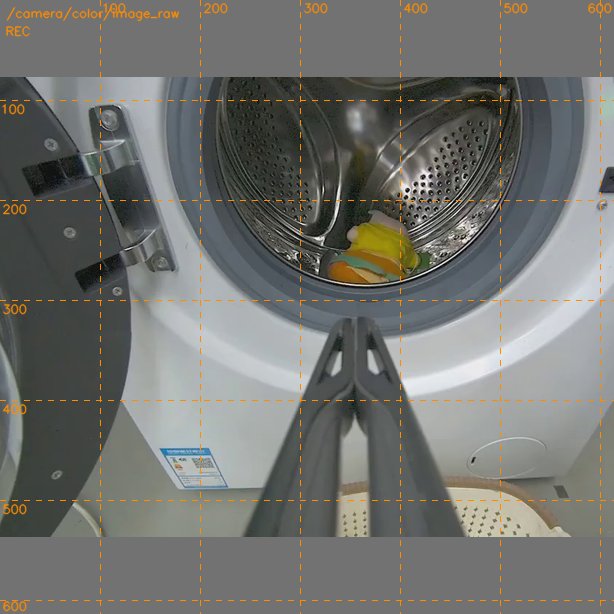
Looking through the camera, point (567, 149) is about 9.9 in away.
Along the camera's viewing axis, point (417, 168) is 24.8 in out.
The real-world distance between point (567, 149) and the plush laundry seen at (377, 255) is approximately 11.7 in.
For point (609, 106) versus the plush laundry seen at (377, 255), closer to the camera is point (609, 106).
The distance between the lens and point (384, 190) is 25.9 in.
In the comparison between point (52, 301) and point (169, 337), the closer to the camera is point (52, 301).
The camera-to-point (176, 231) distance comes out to 13.5 in.
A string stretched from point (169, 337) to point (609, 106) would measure 17.5 in.
